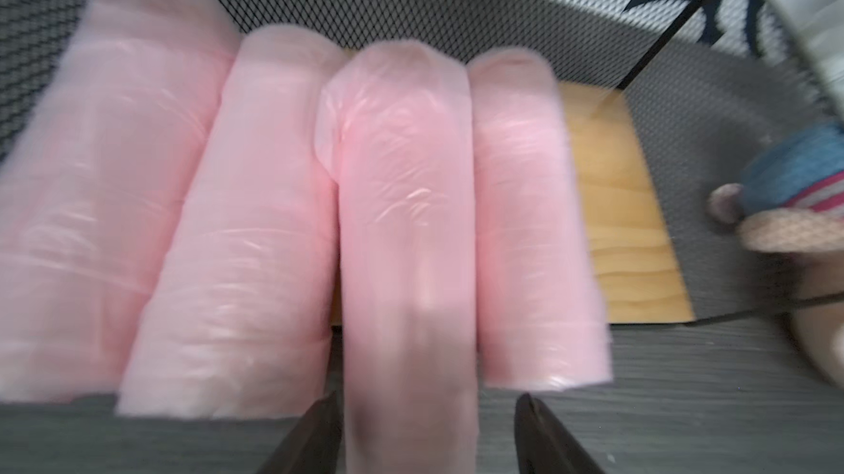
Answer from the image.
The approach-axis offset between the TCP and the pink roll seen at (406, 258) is 2.2 centimeters.
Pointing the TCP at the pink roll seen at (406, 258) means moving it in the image up.
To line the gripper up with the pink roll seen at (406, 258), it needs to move 0.5 centimeters left.
